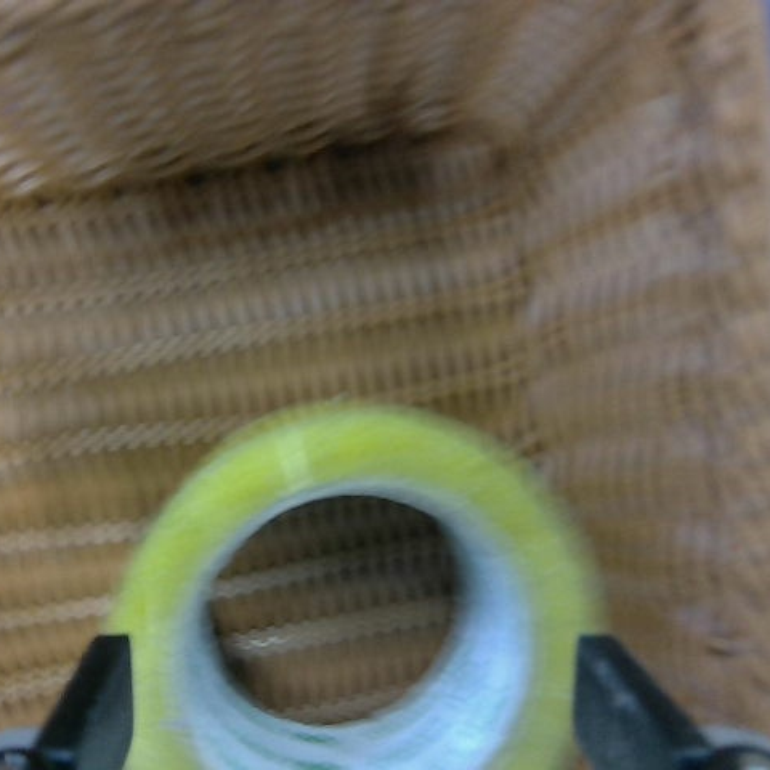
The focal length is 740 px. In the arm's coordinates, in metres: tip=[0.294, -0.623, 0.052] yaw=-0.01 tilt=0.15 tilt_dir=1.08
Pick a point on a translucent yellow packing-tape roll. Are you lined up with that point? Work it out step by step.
Translucent yellow packing-tape roll: pixel (449, 725)
Going straight down, the gripper lands at: (321, 585)
Gap right in the image ≈ 0.034 m
Gap up in the image ≈ -0.037 m
Image right, in the arm's axes = (cos(yaw), sin(yaw)) = (cos(-0.01), sin(-0.01)) = (1.000, -0.010)
Image up, in the arm's axes = (-sin(yaw), cos(yaw)) = (0.010, 1.000)
Move = gap right × image right + gap up × image up = 0.034 × (1.000, -0.010) + (-0.037) × (0.010, 1.000) = (0.034, -0.037) m
Target = tip + move = (0.294, -0.623) + (0.034, -0.037) = (0.328, -0.660) m
Distance to move = √(0.034² + (-0.037)²) = 0.050 m
Lined up (within 0.02 m)? 0.050 ≥ 0.02, so no
